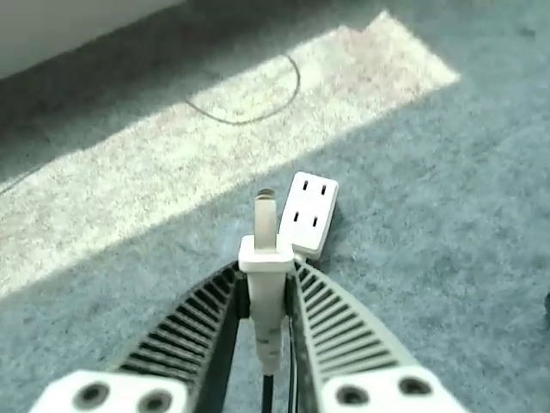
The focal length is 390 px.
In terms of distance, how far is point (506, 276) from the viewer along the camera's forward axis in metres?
0.231

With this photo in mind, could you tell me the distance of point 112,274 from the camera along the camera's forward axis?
251 mm

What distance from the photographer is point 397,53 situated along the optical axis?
1.110 ft

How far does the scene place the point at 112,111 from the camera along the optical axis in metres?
0.329

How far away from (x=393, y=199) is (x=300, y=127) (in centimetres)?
9.2

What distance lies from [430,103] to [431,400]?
28.1 centimetres

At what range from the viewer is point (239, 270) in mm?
122

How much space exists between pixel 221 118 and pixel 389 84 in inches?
5.56

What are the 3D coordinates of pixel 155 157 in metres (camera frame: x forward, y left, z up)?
(0.300, 0.092, 0.038)

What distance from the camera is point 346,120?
0.305 metres

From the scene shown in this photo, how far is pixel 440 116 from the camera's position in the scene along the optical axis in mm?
299

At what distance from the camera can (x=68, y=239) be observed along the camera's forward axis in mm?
268

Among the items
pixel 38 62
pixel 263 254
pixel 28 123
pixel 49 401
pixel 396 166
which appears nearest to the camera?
pixel 49 401

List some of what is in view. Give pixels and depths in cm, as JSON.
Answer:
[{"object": "white two-prong plug", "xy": [268, 269], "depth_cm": 11.6}, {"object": "white rectangular outlet socket", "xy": [308, 216], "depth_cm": 24.0}]

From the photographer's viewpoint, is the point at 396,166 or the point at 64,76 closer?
the point at 396,166

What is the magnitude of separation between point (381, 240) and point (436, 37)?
210mm

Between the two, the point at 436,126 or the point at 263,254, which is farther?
the point at 436,126

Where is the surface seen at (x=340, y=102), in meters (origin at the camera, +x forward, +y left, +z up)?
(0.315, -0.053, 0.084)
